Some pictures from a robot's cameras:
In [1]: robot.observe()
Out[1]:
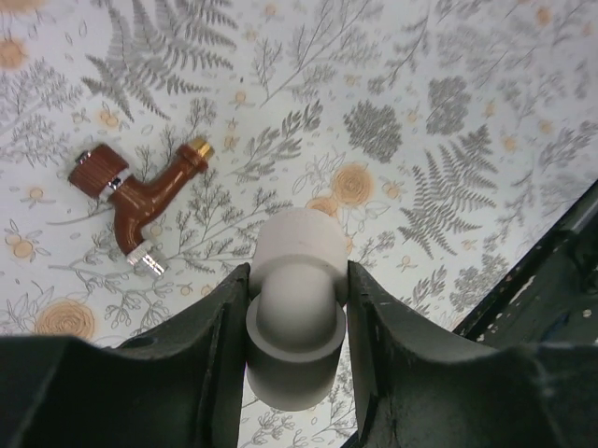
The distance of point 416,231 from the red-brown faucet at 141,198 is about 0.249 metres.
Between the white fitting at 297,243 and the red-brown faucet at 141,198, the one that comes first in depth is the white fitting.
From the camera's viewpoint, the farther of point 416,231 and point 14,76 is point 416,231.
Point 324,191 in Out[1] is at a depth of 0.336 metres.
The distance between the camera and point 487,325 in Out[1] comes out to 0.377 metres.
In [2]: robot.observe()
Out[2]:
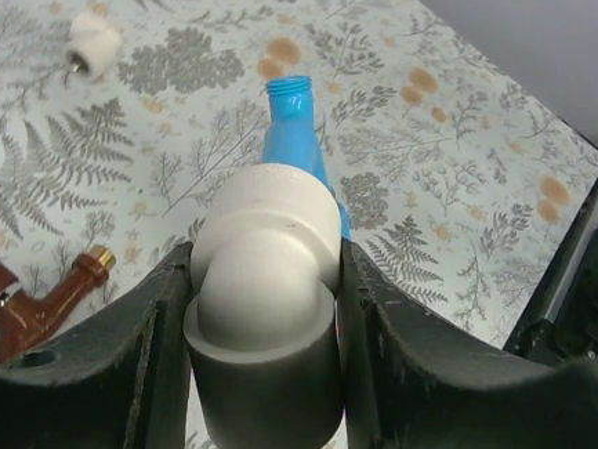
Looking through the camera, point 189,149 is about 0.479 metres away.
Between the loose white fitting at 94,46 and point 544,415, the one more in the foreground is point 544,415.
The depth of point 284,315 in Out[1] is 0.113 metres.
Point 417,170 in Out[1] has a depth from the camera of 0.364 metres.
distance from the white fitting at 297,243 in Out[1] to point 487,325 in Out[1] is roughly 0.328 metres
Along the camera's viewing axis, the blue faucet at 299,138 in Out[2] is 0.197 metres out.
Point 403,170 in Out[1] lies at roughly 0.360 metres from the camera.
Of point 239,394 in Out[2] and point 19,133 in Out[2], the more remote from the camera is point 19,133 in Out[2].
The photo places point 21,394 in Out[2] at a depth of 0.045 metres.
